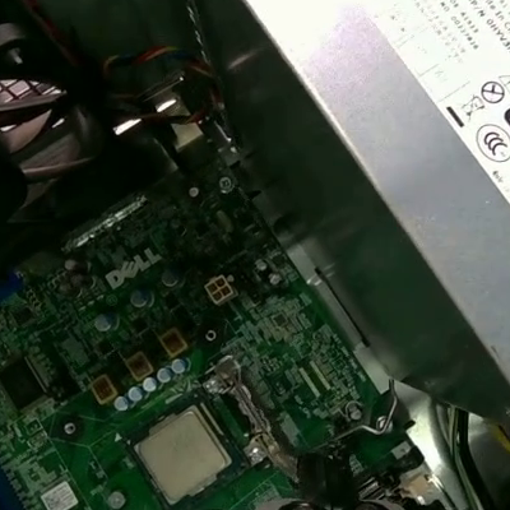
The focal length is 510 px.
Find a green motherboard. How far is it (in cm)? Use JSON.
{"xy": [154, 372], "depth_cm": 22.7}
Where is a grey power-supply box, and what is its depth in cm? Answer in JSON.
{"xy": [472, 133], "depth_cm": 9.5}
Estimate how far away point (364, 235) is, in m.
0.124
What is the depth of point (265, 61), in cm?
11.1
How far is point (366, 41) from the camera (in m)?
0.097
